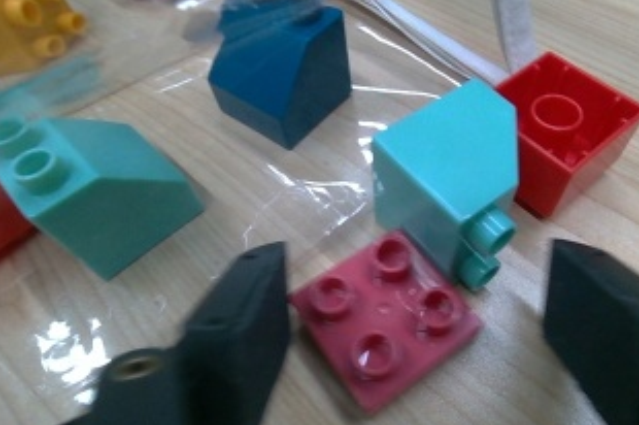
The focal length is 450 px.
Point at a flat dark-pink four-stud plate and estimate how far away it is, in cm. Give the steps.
Location: (386, 327)
Opposite edges: (343, 260), (427, 373)
Size in the image = √((427 − 343)² + (373 − 260)²) = 141 px
Physical size ≈ 3.1 cm
Depth = focal length × physical size ÷ size in the image = 450 × 3.1 ÷ 141 = 9.9 cm
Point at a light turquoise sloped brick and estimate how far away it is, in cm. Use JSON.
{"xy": [448, 178], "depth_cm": 9.0}
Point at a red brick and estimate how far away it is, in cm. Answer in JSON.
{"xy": [572, 133], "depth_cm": 10.9}
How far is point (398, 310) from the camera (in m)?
0.097
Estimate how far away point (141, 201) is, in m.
0.107
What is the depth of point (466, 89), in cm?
10.2
